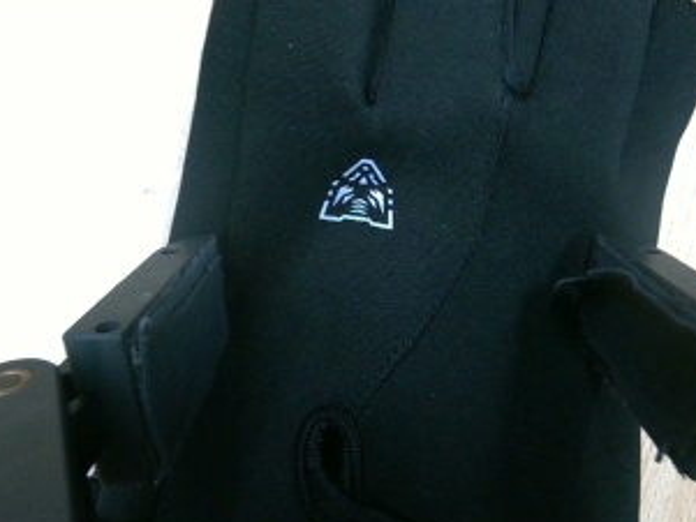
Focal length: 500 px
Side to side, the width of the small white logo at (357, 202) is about 0.012m.
